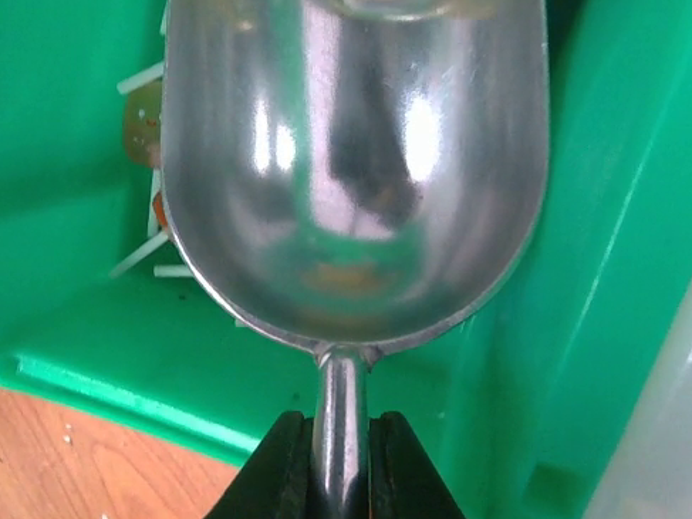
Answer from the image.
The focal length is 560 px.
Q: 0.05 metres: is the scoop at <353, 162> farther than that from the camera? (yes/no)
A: yes
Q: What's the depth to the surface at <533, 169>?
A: 8.5 centimetres
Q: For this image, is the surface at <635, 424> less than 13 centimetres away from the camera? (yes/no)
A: yes
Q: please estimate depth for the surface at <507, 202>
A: 8.6 centimetres
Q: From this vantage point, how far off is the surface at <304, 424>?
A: 8.9 centimetres
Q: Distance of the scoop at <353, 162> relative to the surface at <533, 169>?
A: 2.9 centimetres
